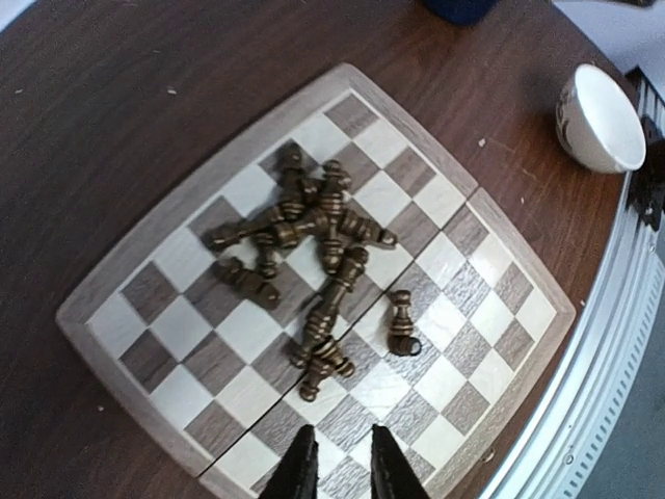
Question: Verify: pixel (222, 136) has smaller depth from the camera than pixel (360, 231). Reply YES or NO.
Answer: NO

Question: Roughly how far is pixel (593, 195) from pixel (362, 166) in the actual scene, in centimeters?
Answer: 27.5

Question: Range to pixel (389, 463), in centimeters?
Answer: 7.1

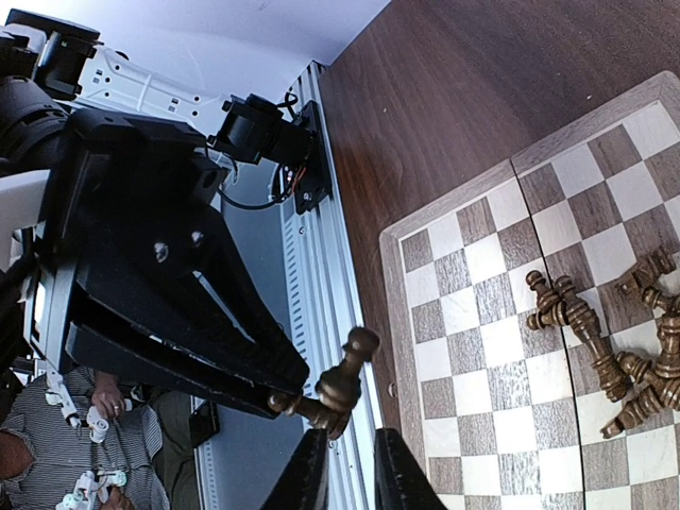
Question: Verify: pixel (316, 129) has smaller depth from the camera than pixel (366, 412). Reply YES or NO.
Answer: NO

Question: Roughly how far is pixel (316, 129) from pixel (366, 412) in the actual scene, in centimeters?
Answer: 39.5

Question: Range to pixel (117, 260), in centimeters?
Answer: 8.5

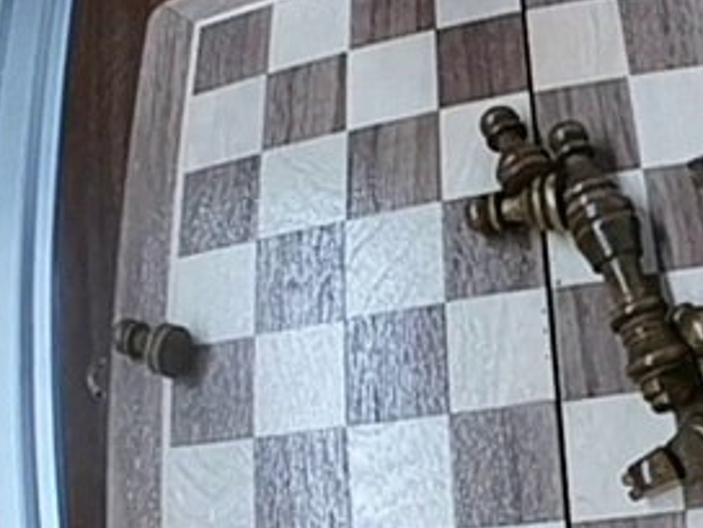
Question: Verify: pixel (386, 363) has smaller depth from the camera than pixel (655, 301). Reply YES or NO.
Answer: NO

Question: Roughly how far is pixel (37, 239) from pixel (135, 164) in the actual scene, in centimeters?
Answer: 7.2

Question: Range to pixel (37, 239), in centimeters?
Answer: 34.8

